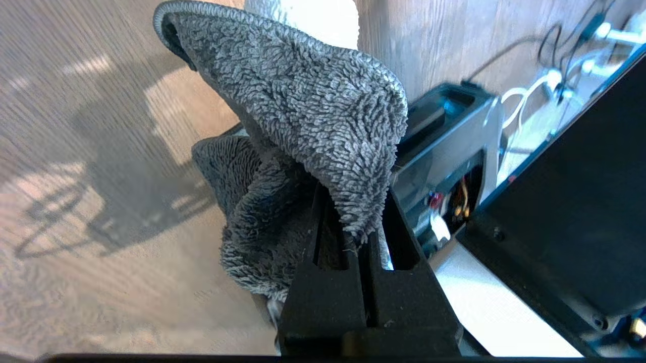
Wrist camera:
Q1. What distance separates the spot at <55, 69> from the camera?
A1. around 33.2 cm

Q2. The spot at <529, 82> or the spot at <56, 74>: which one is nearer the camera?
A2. the spot at <56, 74>

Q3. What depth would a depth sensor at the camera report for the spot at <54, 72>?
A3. around 33.2 cm

